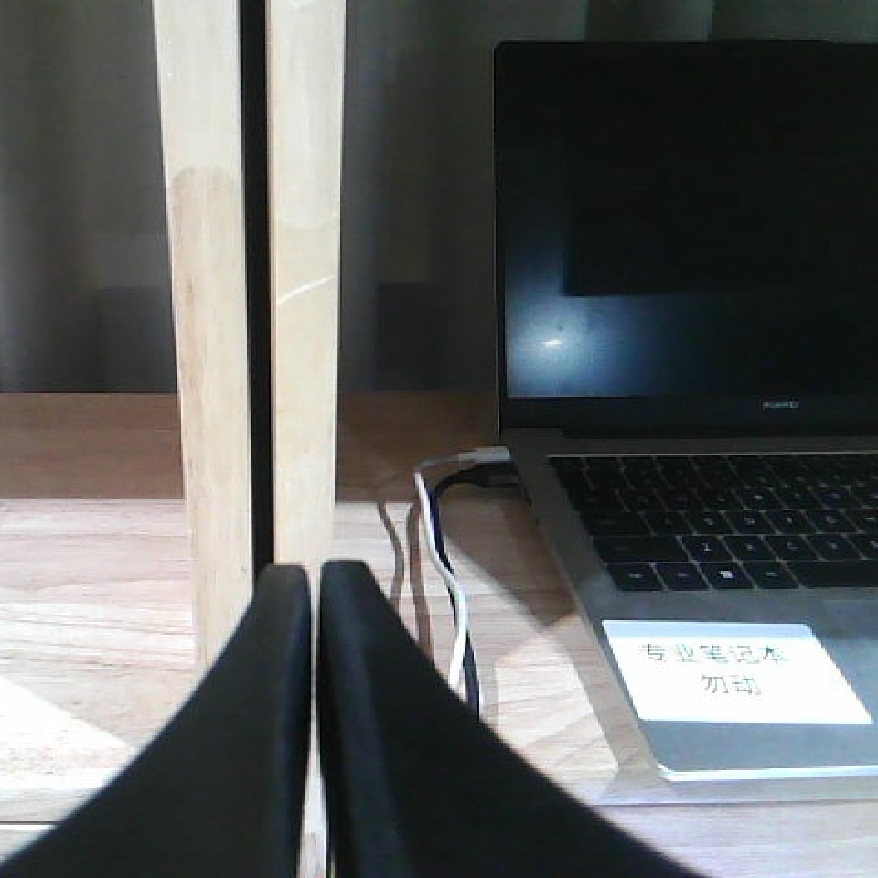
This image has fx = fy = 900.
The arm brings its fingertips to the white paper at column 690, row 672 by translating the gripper 5.3 in to the right, 5.2 in down and 6.1 in forward.
